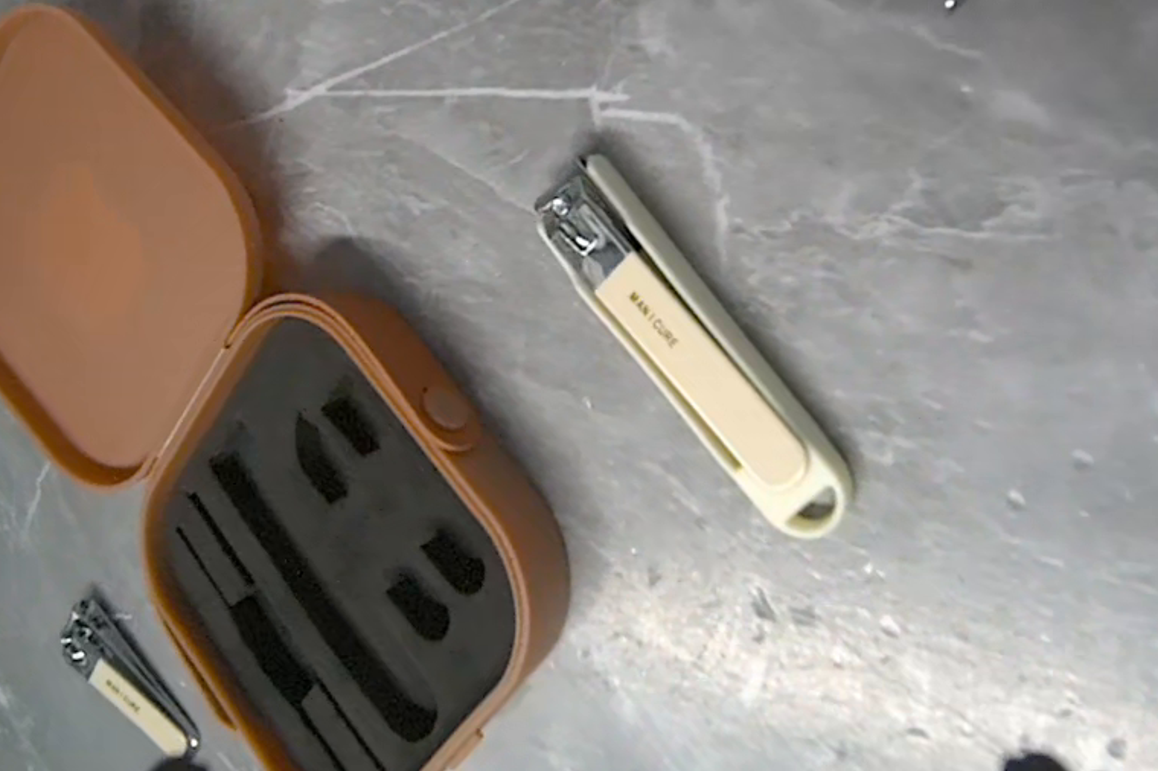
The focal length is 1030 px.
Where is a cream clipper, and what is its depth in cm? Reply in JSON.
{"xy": [695, 342], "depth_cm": 20.7}
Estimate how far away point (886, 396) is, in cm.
20.1
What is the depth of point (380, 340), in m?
0.243
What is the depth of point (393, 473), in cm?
24.6
